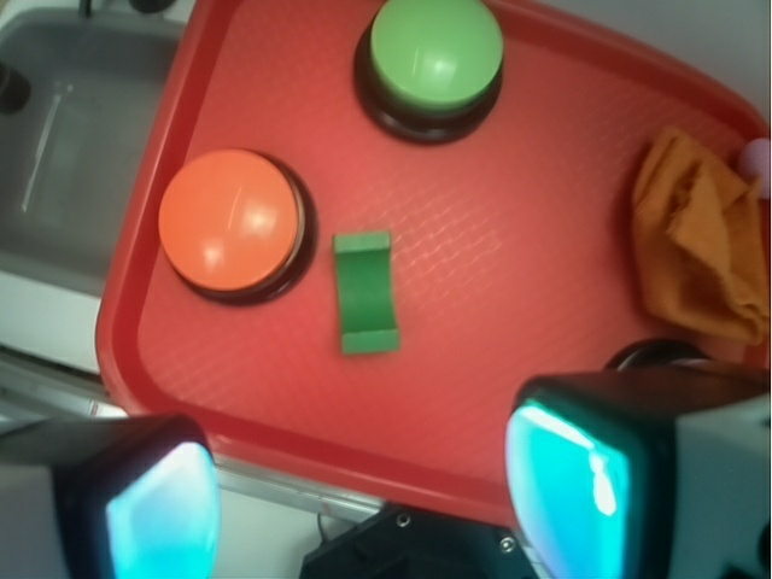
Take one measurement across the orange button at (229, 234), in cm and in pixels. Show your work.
Actual size: about 7.4 cm
Edge pixels: (229, 150), (229, 291)
Apparent size = 291 - 150 = 141 px
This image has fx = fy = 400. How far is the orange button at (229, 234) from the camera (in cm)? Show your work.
Depth = focal length * actual size / apparent size = 400 * 7.4 / 141 = 21.0 cm
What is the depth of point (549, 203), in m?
0.238
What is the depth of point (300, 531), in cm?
23.0
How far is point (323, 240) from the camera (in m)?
0.232
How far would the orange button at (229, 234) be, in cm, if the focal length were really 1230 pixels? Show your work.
Depth = focal length * actual size / apparent size = 1230 * 7.4 / 141 = 64.6 cm
